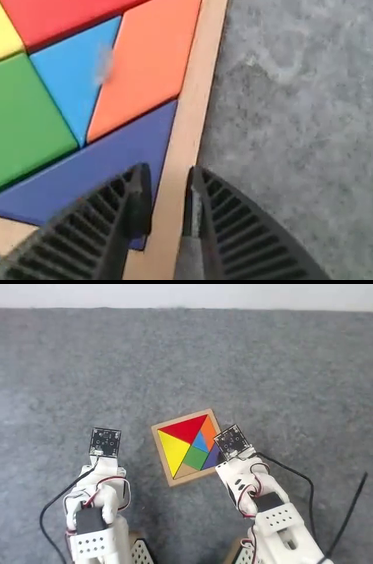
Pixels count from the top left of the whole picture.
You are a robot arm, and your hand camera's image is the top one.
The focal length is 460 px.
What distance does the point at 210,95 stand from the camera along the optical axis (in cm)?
16.1

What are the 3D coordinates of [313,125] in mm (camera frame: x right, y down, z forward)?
(46, -5, 167)

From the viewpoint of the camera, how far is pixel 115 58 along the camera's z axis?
14.9 centimetres

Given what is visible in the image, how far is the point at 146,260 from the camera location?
136 mm

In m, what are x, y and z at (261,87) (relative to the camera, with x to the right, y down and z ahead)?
(0.027, -0.019, 0.166)

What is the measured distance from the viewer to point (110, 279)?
0.100m

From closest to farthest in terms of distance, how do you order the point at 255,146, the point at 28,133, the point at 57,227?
the point at 57,227
the point at 28,133
the point at 255,146

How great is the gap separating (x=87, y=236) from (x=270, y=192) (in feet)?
0.243

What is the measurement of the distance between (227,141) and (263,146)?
13 mm

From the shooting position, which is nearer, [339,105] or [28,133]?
[28,133]

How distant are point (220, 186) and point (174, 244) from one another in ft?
0.093

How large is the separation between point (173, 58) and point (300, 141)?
54 millimetres

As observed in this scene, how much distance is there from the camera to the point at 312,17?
17.9 cm

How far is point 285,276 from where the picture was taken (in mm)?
91

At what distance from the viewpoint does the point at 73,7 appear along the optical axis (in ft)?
0.493

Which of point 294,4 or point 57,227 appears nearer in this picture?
point 57,227

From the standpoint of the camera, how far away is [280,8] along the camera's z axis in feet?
0.581

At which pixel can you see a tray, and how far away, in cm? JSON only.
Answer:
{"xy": [196, 81], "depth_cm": 15.4}
